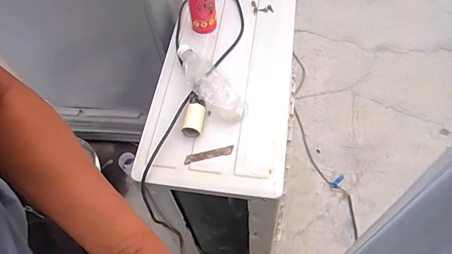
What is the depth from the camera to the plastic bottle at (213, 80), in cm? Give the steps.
Edges: (178, 48), (238, 120)
Physical size across the line of sight ≈ 20.5 cm
Size in the image = sqrt((238 - 178)^2 + (120 - 48)^2) = 94 px
Focal length ≈ 370 px
Depth = focal length * physical size / size in the image = 370 * 20.5 / 94 = 80.7 cm
